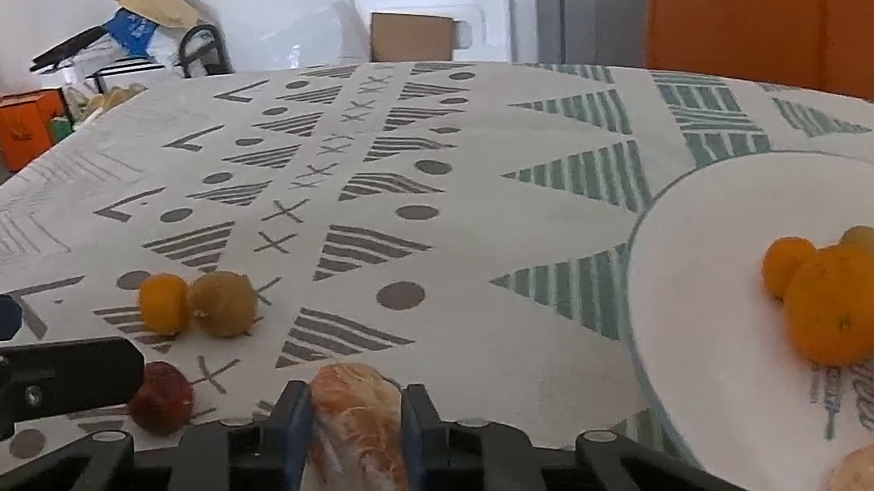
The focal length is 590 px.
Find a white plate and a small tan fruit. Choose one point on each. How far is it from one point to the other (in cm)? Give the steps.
White plate: at (744, 405), depth ~ 15.1 cm
Small tan fruit: at (223, 298), depth ~ 21.7 cm
Difference in the image plane ~ 17.4 cm
Depth difference = 21.7 - 15.1 = 6.6 cm
Distance = sqrt(difference in the image plane**2 + depth difference**2) = sqrt(17.4**2 + 6.6**2) = 18.6 cm
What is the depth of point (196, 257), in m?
0.267
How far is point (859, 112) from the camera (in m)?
0.297
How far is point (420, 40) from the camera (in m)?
1.554
